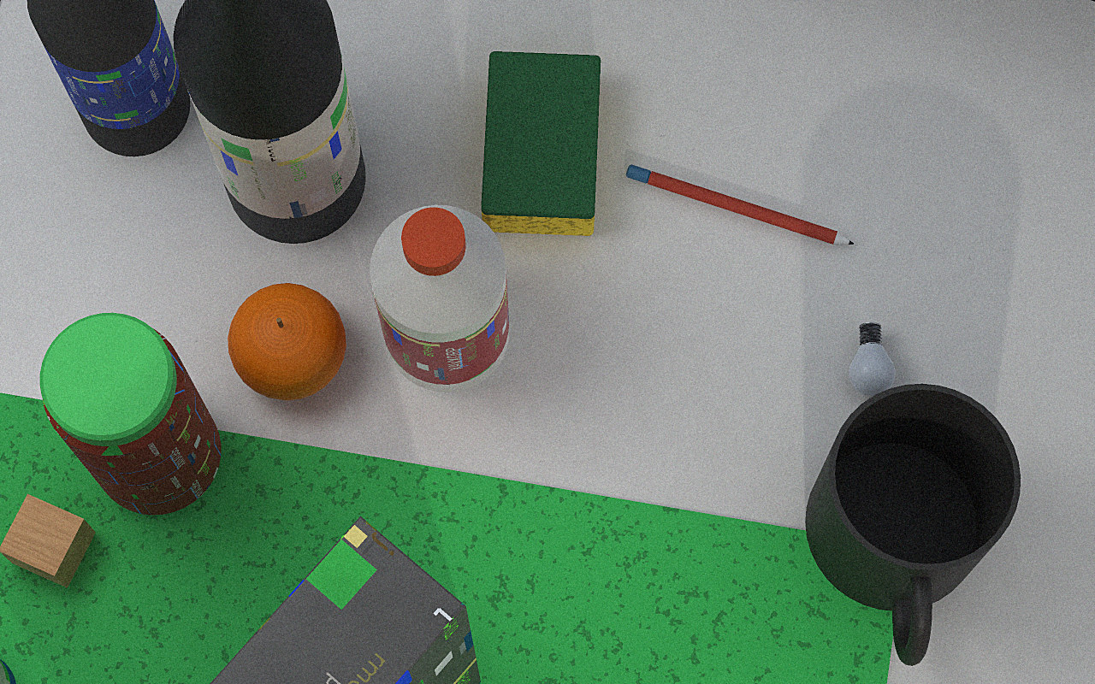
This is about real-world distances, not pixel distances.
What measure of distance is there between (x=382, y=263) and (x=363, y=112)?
17.4cm

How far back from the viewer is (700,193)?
125.4cm

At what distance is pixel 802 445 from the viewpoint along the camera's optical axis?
1.220 metres

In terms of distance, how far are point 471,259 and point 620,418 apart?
0.510ft

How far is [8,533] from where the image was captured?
46.19 inches

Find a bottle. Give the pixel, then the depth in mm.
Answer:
(441, 297), 1114 mm

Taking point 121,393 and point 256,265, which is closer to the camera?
point 121,393

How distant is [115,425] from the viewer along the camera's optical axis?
1066 mm

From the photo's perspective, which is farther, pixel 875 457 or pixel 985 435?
pixel 875 457

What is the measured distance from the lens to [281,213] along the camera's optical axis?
3.962ft

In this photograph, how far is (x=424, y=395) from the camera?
1229 mm

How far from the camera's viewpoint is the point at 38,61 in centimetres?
128.5

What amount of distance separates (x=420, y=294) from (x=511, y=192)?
13.2 cm

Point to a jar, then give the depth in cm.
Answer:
(130, 413), 106.7 cm

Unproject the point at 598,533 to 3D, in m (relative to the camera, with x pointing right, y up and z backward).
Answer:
(0.026, -0.099, -1.206)

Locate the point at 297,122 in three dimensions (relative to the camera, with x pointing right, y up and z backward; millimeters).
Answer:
(-119, 104, -1102)

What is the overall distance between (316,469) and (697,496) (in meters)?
0.200

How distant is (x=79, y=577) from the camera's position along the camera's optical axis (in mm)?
1199

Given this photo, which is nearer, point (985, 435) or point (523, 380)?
point (985, 435)
